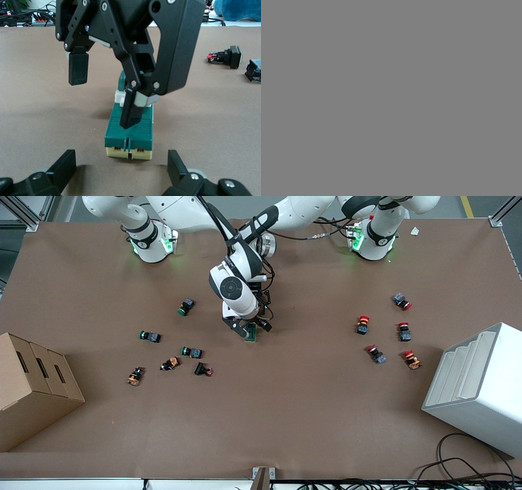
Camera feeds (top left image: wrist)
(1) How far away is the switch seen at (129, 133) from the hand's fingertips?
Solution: Something like 37 mm.
